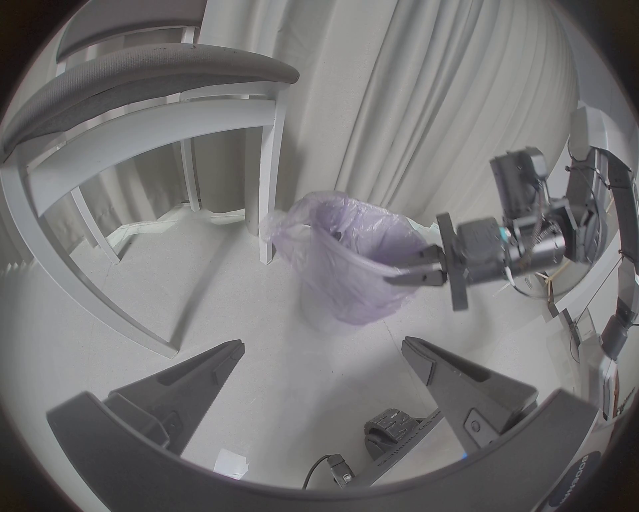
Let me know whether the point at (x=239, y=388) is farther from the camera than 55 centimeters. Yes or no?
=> no
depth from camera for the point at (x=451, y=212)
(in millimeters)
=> 845 millimeters
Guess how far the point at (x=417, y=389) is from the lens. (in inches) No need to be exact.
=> 13 inches
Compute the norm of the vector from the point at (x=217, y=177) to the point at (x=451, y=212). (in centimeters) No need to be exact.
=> 116 centimeters
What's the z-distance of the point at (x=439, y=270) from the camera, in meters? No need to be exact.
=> 0.17 meters
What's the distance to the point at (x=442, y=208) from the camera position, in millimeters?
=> 764 millimeters
